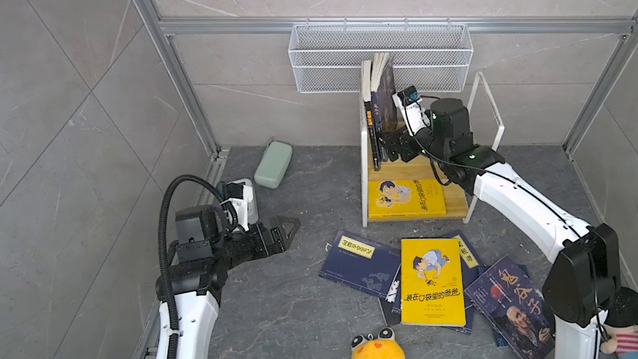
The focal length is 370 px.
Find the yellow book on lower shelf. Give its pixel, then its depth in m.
(407, 197), 1.046 m
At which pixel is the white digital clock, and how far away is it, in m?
(240, 199), 0.688 m
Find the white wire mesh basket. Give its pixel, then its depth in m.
(323, 63), 0.904 m
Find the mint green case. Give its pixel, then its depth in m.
(271, 169), 1.131 m
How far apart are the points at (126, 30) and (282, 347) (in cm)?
79.8
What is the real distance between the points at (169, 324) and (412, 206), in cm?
66.8
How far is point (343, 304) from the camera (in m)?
0.90
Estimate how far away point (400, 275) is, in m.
0.91
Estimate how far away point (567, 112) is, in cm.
117.8
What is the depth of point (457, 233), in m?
1.00
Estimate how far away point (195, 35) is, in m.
0.98
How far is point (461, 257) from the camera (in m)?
0.94
